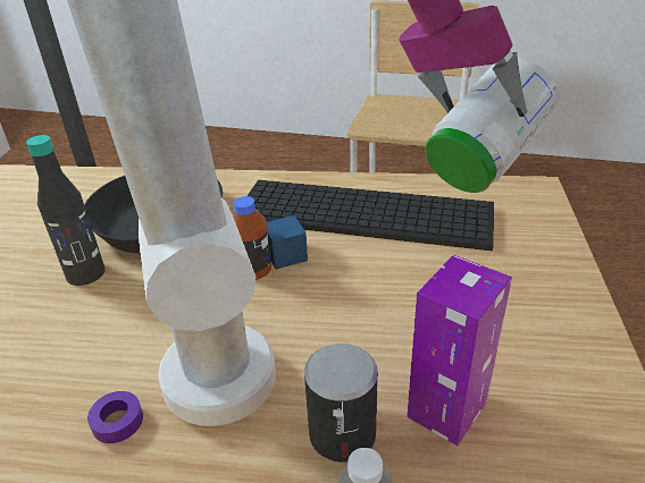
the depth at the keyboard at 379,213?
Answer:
about 96.4 cm
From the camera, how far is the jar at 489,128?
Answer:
about 56.5 cm
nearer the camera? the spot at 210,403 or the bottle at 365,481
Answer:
the bottle at 365,481
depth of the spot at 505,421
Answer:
about 64.4 cm
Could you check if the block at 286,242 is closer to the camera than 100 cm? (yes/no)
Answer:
yes
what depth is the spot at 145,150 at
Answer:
about 47.0 cm
